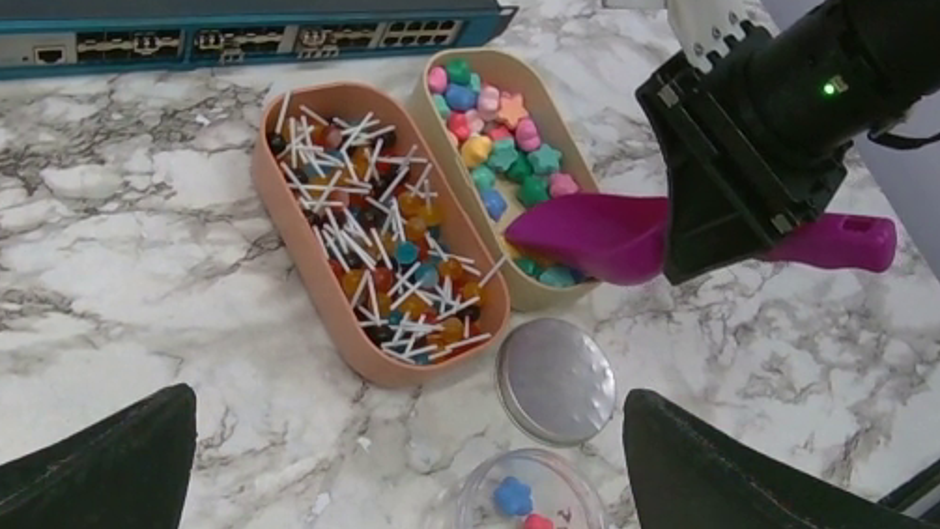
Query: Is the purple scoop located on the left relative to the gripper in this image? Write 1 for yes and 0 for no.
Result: 0
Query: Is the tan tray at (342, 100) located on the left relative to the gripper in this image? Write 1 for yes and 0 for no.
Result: 1
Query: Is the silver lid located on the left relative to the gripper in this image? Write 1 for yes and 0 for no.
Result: 0
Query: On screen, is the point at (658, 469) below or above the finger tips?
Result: below
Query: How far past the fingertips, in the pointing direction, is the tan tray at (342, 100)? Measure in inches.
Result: 12.5
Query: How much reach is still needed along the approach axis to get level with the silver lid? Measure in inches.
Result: 7.6
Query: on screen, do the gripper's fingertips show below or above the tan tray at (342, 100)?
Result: below
